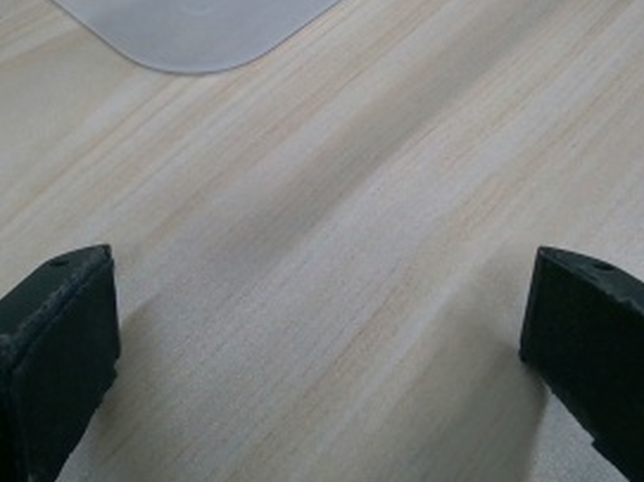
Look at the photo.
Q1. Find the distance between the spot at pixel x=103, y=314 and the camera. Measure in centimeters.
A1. 9.1 cm or so.

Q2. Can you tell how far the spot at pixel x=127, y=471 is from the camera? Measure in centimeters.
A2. The camera is 11.5 cm from the spot at pixel x=127, y=471.

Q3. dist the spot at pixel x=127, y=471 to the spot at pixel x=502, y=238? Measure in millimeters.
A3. My estimate is 118 mm.

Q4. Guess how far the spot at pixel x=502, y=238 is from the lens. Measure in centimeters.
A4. The camera is 15.5 cm from the spot at pixel x=502, y=238.

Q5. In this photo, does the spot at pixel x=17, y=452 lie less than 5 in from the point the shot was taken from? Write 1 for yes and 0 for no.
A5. 1

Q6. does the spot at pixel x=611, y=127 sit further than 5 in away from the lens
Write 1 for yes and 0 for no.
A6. 1

